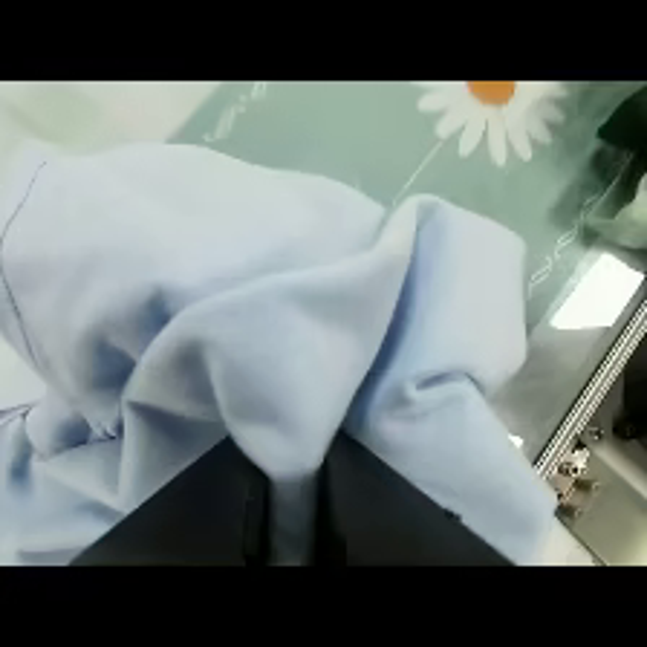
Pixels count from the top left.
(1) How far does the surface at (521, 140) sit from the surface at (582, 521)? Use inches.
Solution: Approximately 10.6 in.
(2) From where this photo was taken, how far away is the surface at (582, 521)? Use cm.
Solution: Its depth is about 47.8 cm.
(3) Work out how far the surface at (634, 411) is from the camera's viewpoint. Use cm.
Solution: Depth: 49.3 cm.
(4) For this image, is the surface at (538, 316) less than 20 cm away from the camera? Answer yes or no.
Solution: No.
